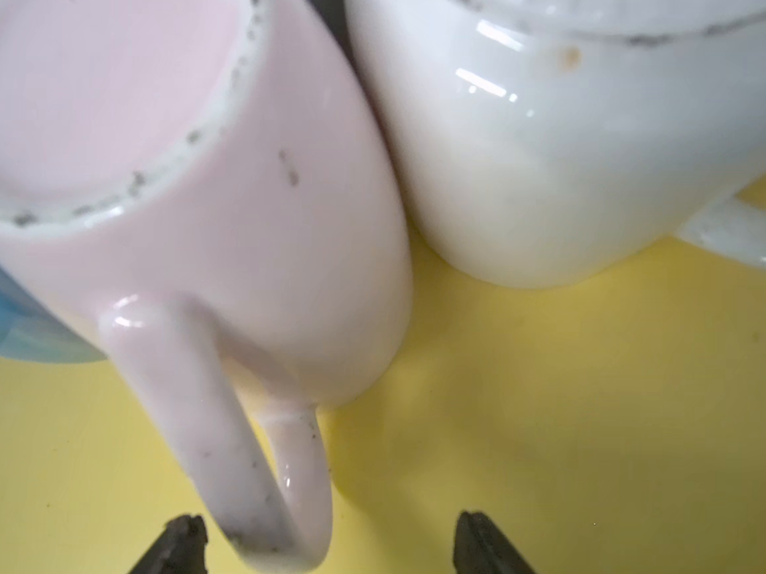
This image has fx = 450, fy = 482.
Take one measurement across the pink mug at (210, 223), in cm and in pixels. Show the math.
Actual size ≈ 5.8 cm
Opposite edges: (79, 334), (362, 96)
Size in the image = √((362 - 79)² + (334 - 96)²) = 370 px
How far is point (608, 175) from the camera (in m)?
0.068
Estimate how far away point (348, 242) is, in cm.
8.0
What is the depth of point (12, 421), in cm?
16.2
